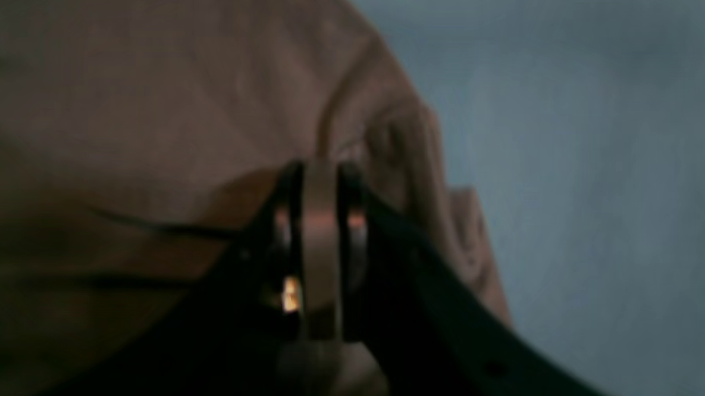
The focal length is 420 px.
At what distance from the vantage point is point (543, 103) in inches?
5.28

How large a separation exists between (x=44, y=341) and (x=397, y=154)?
0.428 feet

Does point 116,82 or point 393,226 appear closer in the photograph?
point 393,226

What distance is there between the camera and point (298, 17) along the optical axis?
0.122 meters

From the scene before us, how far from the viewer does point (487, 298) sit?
5.48 inches

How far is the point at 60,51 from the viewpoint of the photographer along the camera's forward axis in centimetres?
12.2

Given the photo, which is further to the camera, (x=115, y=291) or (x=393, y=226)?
(x=115, y=291)

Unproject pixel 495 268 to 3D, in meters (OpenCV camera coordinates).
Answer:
(0.048, 0.024, 0.142)

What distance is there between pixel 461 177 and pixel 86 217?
0.120 meters

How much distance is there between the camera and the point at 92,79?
122mm

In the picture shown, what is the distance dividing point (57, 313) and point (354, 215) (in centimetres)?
11.0

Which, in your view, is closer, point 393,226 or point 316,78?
point 393,226

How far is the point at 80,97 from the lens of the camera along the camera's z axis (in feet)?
0.402

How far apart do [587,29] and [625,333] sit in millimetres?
99

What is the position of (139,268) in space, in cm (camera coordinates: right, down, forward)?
(-6.8, 2.3, 12.8)

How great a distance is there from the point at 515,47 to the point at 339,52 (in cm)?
5.5

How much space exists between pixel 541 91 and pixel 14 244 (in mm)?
173

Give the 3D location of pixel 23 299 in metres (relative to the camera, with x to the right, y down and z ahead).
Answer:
(-0.108, 0.033, 0.129)

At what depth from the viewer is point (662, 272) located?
138 mm

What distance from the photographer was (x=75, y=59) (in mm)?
122

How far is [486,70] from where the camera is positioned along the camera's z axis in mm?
134
